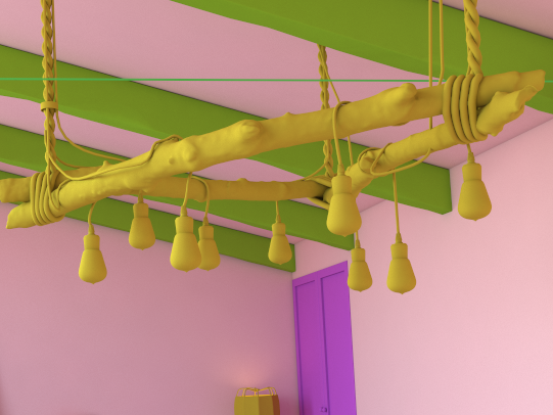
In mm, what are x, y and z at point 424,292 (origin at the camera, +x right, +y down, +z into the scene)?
(1043, 605, 6431)

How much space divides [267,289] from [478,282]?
400cm

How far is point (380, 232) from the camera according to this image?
7213mm

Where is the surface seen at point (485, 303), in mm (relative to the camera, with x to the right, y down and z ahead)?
(1277, 589, 5607)

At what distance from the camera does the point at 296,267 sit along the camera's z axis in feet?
30.8

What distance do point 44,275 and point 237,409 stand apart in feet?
7.63

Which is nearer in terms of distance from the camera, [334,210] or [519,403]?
[334,210]

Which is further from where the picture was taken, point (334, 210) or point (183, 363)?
point (183, 363)

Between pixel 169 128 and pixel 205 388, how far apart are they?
416 centimetres

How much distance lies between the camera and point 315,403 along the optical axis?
885 centimetres

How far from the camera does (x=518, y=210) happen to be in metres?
5.25

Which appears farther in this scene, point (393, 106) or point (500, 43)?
point (500, 43)

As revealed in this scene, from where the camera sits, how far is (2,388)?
28.0 ft

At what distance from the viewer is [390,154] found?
3.13 metres

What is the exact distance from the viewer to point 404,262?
3.16m

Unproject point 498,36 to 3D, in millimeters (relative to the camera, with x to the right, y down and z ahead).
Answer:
(944, -726, 4007)

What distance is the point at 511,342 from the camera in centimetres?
530

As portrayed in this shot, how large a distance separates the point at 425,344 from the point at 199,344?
3312 millimetres

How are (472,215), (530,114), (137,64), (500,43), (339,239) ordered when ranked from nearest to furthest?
(472,215), (500,43), (530,114), (137,64), (339,239)

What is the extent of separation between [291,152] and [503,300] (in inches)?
62.3

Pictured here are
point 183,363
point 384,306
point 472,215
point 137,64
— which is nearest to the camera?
point 472,215

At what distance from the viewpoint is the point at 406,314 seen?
6.73 m

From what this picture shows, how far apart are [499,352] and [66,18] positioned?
3.13 m
